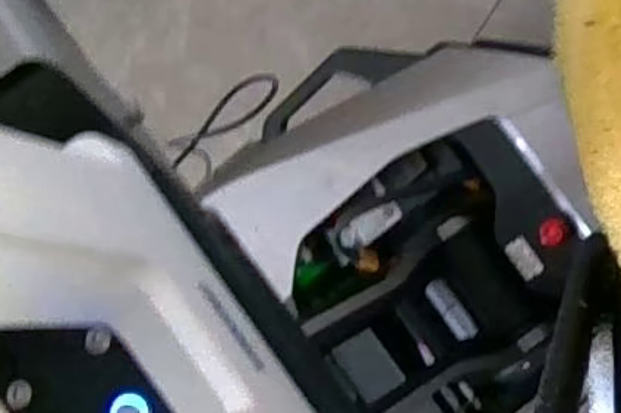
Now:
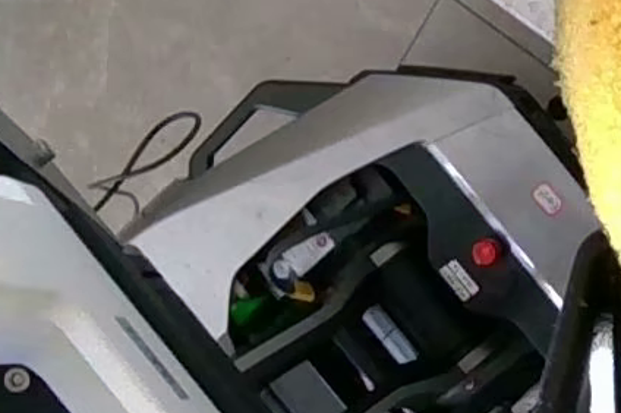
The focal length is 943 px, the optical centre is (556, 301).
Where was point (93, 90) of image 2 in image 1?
[171, 48]
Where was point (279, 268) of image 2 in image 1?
[345, 236]
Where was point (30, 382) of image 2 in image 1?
[110, 344]
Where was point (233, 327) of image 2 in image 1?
[297, 290]
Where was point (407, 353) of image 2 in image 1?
[468, 328]
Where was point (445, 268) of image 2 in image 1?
[511, 246]
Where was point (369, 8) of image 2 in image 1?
out of view
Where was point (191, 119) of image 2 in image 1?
[268, 82]
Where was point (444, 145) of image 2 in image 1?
[516, 122]
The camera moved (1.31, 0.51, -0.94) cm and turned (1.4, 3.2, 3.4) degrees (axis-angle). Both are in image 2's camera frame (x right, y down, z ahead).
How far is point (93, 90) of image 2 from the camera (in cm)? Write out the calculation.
Match in image 1: (171, 48)
Lens distortion: small
Without the rotation = (171, 48) rotated by (-1.4, -3.2, -3.4) degrees = (97, 92)
Disparity in x = 97 - 93 = 4 px, too small to triangulate
Depth by eye ≈ 169.0 cm
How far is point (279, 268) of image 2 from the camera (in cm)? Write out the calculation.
Match in image 1: (345, 236)
Lens distortion: small
Without the rotation = (345, 236) rotated by (-1.4, -3.2, -3.4) degrees = (286, 273)
Disparity in x = 286 - 279 = 7 px, too small to triangulate
Depth by eye ≈ 130.1 cm
